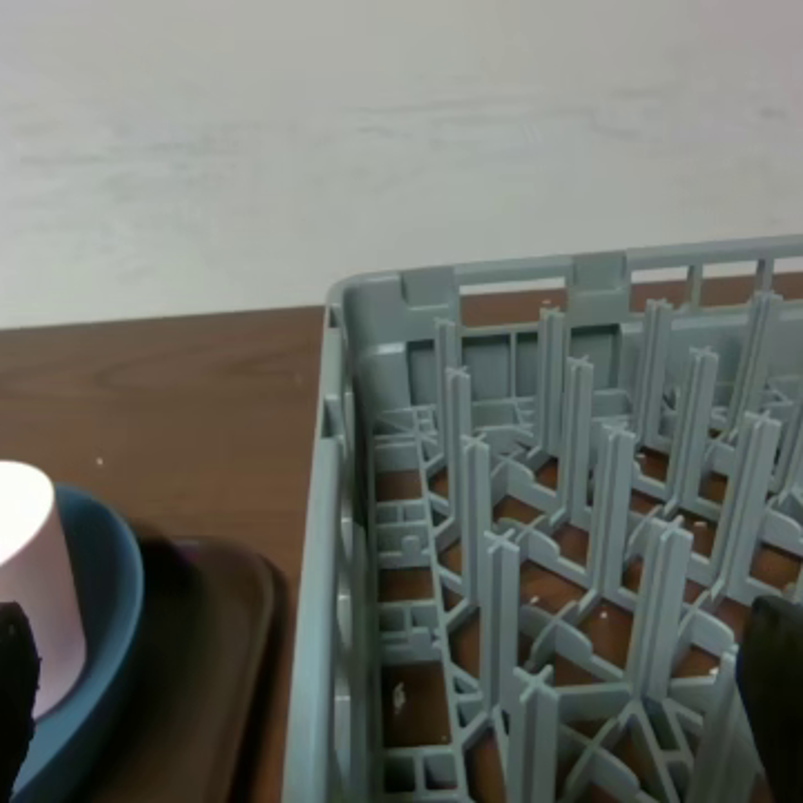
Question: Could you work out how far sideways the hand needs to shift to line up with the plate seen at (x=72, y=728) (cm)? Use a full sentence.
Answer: Taken left-right from the claw, the plate seen at (x=72, y=728) is located 9.5 cm left.

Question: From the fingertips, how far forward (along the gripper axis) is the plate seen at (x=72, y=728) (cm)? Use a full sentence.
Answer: Along the tool axis, the plate seen at (x=72, y=728) sits beyond the tool tip by 9.2 cm.

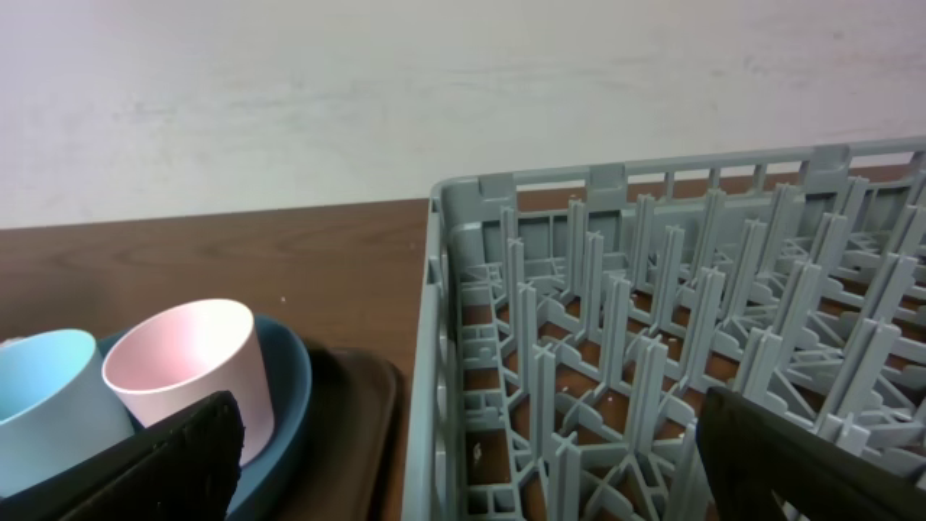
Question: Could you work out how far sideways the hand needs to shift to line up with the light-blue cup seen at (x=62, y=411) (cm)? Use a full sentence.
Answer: Taken left-right from the claw, the light-blue cup seen at (x=62, y=411) is located 19.6 cm left.

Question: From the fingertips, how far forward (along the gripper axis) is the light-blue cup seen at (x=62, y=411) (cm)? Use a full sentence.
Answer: Along the tool axis, the light-blue cup seen at (x=62, y=411) sits beyond the tool tip by 10.4 cm.

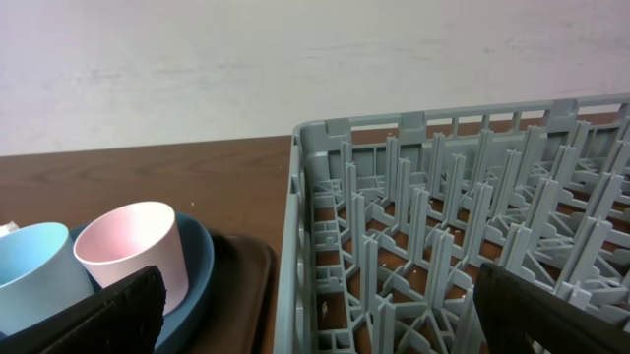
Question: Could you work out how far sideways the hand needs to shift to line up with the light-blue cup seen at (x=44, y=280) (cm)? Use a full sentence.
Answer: Taken left-right from the claw, the light-blue cup seen at (x=44, y=280) is located 19.6 cm left.

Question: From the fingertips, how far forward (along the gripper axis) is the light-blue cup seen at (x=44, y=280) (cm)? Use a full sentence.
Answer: Along the tool axis, the light-blue cup seen at (x=44, y=280) sits beyond the tool tip by 10.5 cm.

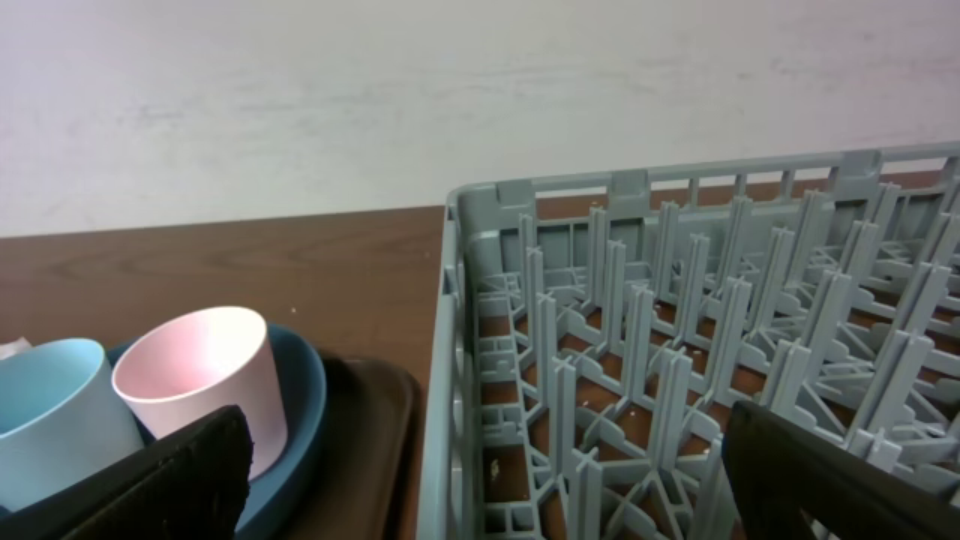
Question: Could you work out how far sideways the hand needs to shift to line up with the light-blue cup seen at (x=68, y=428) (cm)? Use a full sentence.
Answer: Taken left-right from the claw, the light-blue cup seen at (x=68, y=428) is located 19.6 cm left.

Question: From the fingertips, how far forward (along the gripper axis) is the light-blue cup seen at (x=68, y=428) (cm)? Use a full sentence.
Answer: Along the tool axis, the light-blue cup seen at (x=68, y=428) sits beyond the tool tip by 10.5 cm.

